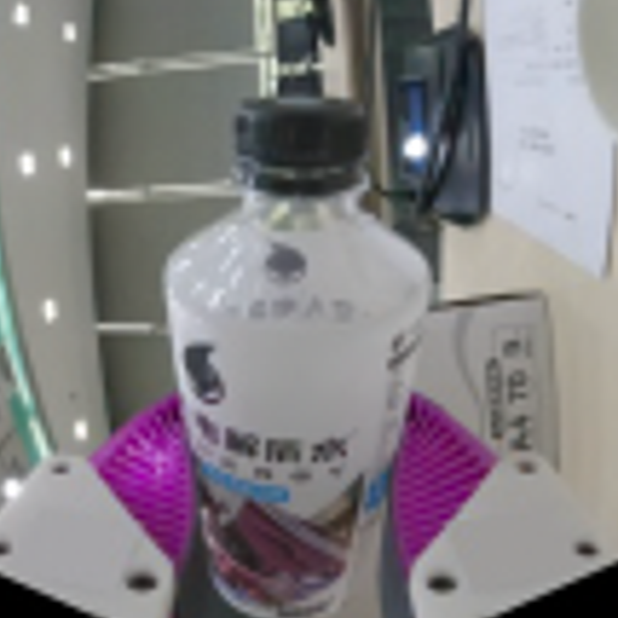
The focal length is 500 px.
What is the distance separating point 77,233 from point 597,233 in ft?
16.791

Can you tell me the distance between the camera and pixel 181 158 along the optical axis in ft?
16.187

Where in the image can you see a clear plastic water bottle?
(285, 332)

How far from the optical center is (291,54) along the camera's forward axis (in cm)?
447.3

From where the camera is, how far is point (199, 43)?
4.665 metres

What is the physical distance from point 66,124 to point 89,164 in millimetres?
674

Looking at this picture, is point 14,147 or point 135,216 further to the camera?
point 135,216

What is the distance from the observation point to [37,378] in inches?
145.57

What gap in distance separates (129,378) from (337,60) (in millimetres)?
4622

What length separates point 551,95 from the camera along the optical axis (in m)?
0.318

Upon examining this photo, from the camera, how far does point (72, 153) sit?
14.675 feet

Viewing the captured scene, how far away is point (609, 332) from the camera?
0.289 meters

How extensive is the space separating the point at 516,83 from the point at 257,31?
5101mm

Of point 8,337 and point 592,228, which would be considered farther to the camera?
point 8,337

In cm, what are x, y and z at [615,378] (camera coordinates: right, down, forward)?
(19.8, 5.7, 28.5)

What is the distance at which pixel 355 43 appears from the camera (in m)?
1.475

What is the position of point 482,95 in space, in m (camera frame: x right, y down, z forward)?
(0.172, -0.201, 0.439)

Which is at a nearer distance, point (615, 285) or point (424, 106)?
point (615, 285)
